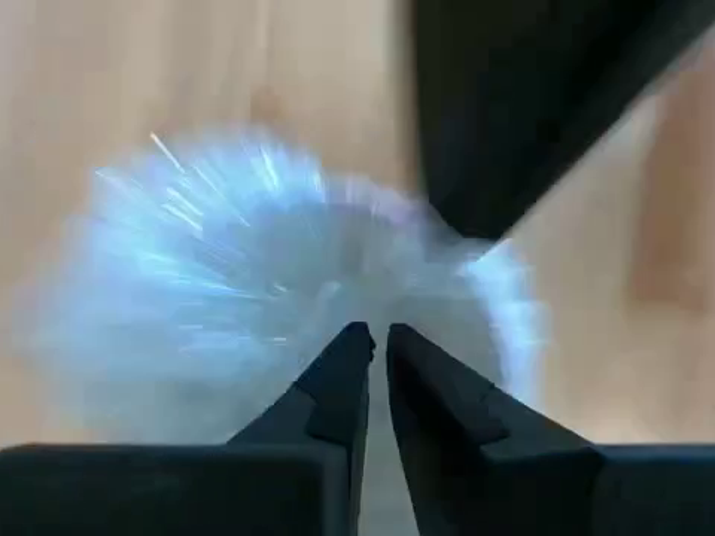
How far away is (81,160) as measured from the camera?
7.86 inches

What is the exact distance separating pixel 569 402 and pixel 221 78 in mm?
219

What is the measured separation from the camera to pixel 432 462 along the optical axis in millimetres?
74

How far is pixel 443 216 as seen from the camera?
80 mm

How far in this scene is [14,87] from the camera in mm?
197

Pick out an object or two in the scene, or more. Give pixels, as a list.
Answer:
- bubble wrap [255, 255]

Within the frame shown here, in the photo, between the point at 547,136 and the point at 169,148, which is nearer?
the point at 547,136

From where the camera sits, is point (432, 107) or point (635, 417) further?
point (635, 417)

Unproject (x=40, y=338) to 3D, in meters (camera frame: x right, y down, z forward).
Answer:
(-0.130, 0.029, 0.193)

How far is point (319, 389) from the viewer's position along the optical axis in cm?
7.3

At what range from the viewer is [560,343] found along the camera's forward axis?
23.1 centimetres

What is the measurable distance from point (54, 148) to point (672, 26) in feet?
0.71

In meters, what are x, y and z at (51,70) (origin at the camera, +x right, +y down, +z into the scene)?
(-0.130, -0.084, 0.200)

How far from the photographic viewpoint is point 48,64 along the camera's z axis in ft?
0.66

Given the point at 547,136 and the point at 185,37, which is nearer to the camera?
the point at 547,136

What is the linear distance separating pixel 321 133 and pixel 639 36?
6.41 inches

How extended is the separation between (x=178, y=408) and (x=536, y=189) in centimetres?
17.4

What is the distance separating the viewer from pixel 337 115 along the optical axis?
219mm
